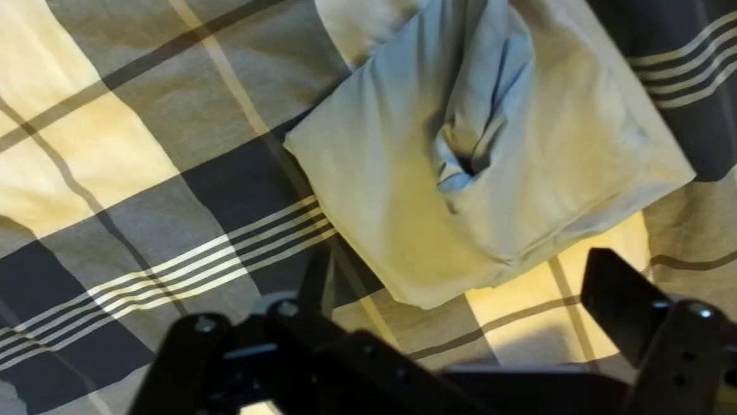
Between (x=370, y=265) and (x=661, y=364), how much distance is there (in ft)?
0.897

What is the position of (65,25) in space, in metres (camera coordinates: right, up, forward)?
(-0.200, 0.121, 0.310)

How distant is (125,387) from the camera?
47.7cm

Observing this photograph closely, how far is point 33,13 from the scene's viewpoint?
0.308 m

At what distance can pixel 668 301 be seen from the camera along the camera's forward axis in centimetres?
12.6

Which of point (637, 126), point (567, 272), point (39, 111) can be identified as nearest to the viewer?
point (637, 126)

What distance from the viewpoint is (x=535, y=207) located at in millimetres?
328

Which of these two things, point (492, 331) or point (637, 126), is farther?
point (492, 331)

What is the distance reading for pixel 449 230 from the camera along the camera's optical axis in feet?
1.110

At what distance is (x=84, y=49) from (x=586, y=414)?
36.0cm

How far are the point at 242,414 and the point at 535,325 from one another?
1.039 feet

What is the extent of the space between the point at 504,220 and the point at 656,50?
0.471ft

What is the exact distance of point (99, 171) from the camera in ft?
1.192

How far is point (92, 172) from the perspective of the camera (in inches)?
14.33

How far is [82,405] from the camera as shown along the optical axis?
18.96 inches

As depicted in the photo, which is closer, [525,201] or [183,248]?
[525,201]

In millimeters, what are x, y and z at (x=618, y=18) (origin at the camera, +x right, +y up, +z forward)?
(158, 119, 298)

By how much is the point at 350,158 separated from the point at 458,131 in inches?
3.17

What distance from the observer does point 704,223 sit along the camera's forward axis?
0.350 metres

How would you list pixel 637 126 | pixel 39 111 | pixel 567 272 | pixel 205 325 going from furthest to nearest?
pixel 567 272 > pixel 39 111 > pixel 637 126 > pixel 205 325

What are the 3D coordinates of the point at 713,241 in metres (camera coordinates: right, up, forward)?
(0.265, -0.026, 0.357)

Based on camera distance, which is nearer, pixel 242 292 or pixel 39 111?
pixel 39 111

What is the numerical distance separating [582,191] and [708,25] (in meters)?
0.126
